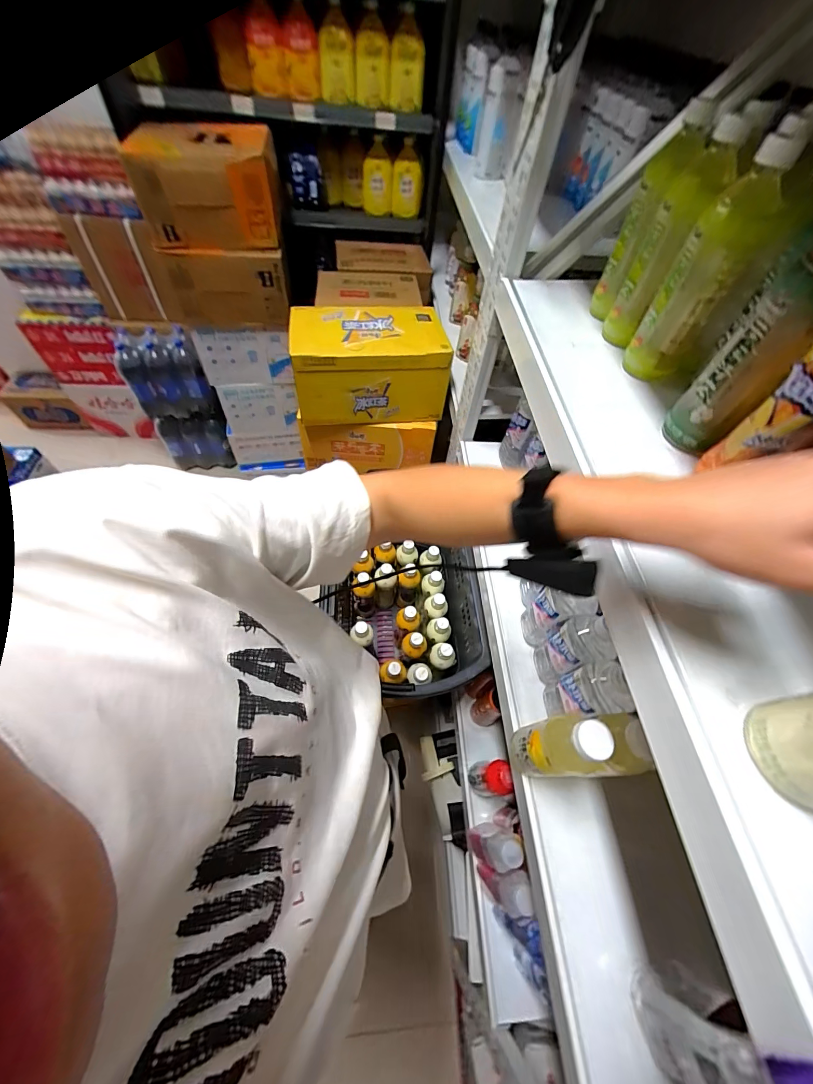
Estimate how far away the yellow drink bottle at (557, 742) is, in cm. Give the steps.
Endpoints: (511, 746), (616, 746)
True size ~ 13.6 cm
Size in pixels = 616 - 511 = 105 px
Focal length ~ 370 px
Depth = focal length * true size / size in pixels = 370 * 13.6 / 105 = 47.9 cm
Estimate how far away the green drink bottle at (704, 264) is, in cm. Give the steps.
Endpoints: (809, 127), (630, 376)
True size ~ 34.3 cm
Size in pixels = sqrt((809 - 630)**2 + (376 - 127)**2) = 307 px
Depth = focal length * true size / size in pixels = 370 * 34.3 / 307 = 41.3 cm
